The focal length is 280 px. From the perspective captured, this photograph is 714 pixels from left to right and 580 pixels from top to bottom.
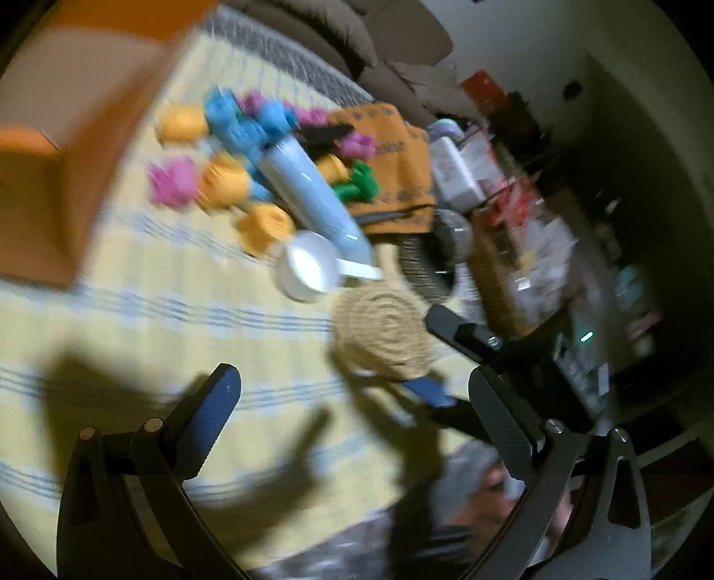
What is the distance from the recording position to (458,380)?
0.32m

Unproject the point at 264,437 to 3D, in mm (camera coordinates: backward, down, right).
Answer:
(-129, 81, -49)

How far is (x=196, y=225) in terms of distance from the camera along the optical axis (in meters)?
0.14

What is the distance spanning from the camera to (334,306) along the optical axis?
0.21 meters

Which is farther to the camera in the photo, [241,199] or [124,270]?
[241,199]

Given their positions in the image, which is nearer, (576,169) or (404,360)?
(404,360)

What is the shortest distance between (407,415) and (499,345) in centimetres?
11.6

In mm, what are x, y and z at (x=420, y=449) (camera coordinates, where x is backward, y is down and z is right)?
(-219, 150, 62)

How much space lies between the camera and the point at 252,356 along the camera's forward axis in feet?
0.47

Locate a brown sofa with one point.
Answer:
(330, 35)

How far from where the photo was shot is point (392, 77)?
3.620ft

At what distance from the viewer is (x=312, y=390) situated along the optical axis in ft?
0.54

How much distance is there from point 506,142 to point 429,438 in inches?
102.72

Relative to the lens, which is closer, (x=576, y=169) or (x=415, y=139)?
(x=415, y=139)

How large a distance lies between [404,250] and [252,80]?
0.947ft

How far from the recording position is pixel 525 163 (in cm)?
235.8

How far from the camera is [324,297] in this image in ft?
0.68

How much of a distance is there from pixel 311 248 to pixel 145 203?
0.398 ft
